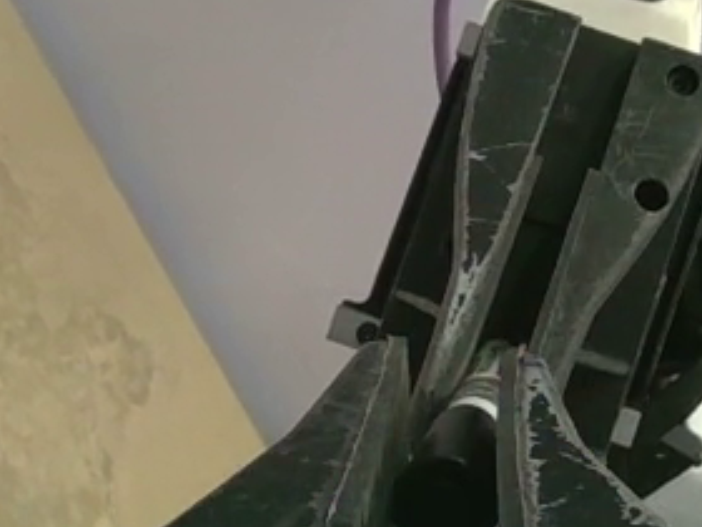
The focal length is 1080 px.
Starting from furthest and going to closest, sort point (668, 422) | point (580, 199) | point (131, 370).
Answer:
1. point (131, 370)
2. point (668, 422)
3. point (580, 199)

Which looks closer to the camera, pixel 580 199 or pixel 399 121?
pixel 580 199

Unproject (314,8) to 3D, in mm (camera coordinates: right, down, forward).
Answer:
(-26, -193, 819)

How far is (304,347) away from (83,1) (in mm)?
326

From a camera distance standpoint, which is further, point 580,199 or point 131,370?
point 131,370

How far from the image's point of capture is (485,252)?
0.699 feet

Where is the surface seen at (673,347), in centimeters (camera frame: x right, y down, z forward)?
(10.7, 2.8, 35.0)

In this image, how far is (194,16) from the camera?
0.853 meters

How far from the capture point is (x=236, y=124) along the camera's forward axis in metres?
0.863

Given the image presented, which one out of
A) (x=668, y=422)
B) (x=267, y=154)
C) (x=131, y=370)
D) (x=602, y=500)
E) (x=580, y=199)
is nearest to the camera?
(x=602, y=500)

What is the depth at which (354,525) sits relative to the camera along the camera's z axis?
90 mm

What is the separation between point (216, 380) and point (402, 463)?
2.512 feet

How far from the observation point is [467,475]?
0.127 metres

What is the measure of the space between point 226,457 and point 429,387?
68.0 cm

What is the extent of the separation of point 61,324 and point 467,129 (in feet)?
1.872

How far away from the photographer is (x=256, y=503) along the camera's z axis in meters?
0.094

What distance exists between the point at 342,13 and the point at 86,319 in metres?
0.287

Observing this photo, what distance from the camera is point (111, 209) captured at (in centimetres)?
86.8

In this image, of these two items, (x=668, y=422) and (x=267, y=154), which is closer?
(x=668, y=422)

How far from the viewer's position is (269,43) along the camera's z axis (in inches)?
32.99

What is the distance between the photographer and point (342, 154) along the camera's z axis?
840 mm

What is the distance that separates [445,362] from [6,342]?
57.1 centimetres

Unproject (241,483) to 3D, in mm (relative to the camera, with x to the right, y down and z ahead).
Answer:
(-9, 19, 99)
